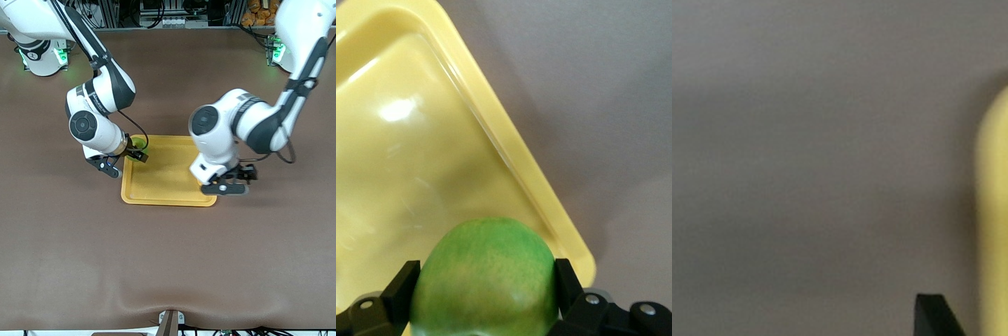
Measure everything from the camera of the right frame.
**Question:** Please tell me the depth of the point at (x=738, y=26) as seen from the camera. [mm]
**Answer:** Around 288 mm.

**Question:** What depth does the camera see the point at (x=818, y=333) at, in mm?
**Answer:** Around 311 mm.

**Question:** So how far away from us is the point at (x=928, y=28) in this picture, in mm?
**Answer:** Around 263 mm.

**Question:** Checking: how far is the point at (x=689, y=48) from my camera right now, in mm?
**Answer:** Around 298 mm.

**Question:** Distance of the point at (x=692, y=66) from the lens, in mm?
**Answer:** Around 299 mm.

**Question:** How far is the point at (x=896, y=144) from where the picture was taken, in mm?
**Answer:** Around 279 mm.

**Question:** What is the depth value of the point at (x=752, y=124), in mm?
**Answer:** Around 297 mm.

